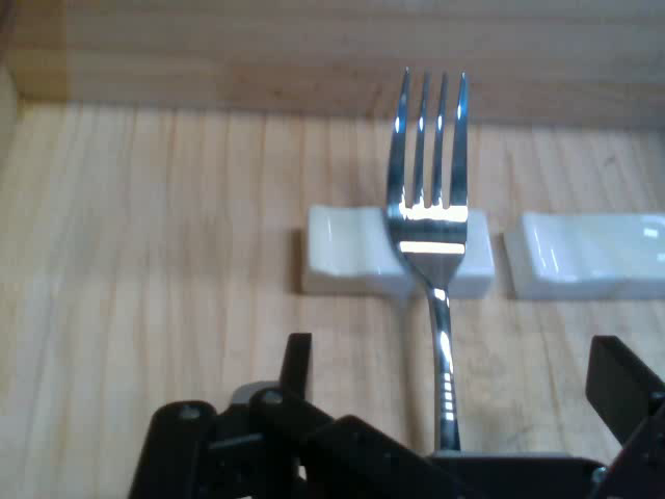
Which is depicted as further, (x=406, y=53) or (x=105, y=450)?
(x=406, y=53)

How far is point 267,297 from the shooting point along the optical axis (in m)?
0.248

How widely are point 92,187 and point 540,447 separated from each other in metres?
0.205

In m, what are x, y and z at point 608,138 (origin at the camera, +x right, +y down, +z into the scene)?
(0.135, -0.054, 0.311)

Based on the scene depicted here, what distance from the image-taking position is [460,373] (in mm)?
240

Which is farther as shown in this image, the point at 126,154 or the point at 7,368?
the point at 126,154

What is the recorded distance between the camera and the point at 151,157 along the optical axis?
0.279 meters

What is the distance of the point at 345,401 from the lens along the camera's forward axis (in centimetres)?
23.0

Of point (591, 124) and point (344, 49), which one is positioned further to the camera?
point (591, 124)

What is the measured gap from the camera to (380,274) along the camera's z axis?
0.242 metres

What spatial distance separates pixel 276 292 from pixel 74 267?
7.9 cm

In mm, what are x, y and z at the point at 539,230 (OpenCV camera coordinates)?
(84, -8, 258)

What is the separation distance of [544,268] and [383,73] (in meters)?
0.109

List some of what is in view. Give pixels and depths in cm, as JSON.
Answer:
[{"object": "fork", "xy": [434, 222], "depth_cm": 24.6}]

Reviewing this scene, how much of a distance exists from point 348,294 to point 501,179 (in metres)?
0.097

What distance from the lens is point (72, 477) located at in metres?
0.208

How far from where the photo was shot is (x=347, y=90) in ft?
0.934

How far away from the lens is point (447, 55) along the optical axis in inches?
10.63
